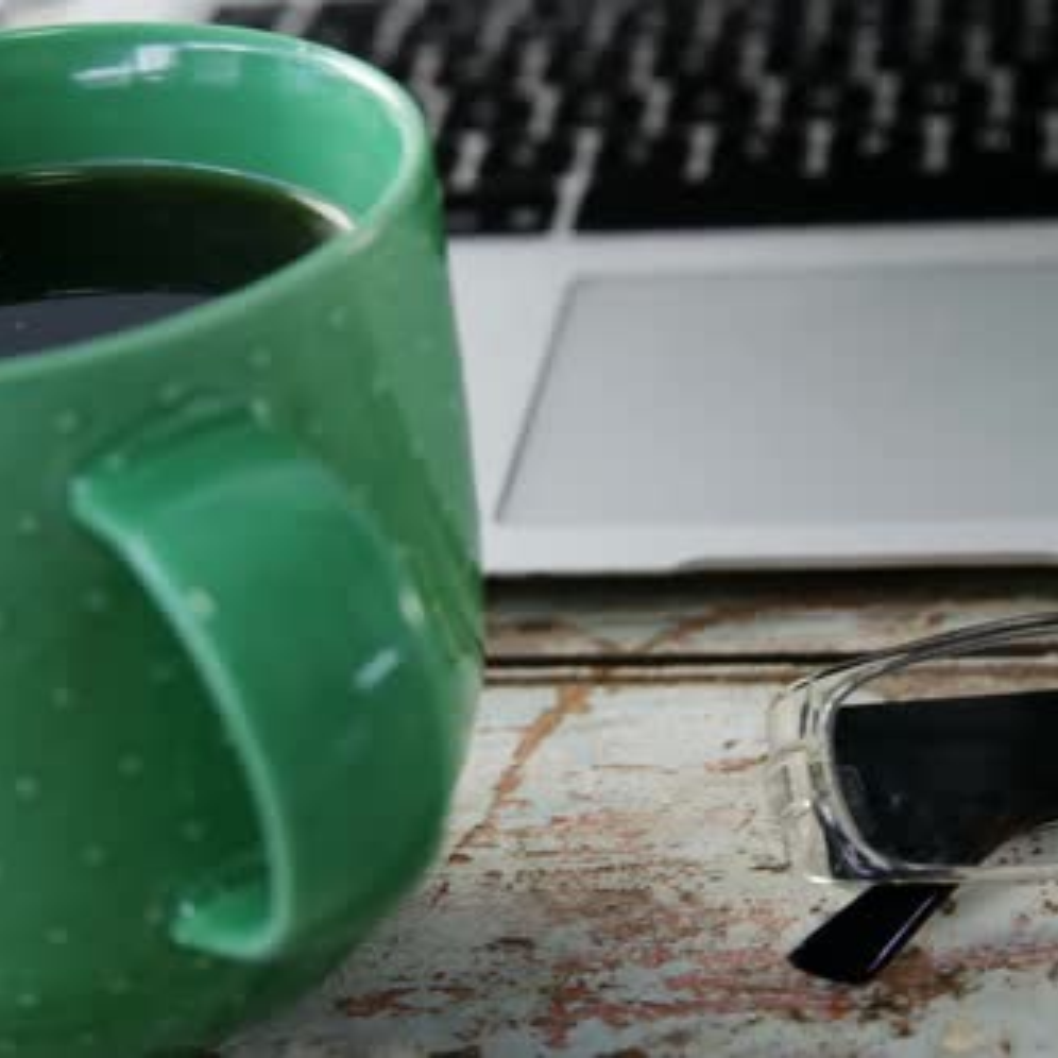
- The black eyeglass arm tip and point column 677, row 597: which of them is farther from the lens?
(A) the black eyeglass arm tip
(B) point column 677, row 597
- B
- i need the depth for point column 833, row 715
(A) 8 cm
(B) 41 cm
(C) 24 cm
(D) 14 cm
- B
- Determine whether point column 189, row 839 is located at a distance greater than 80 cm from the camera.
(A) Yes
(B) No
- B
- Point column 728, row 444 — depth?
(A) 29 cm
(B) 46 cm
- B
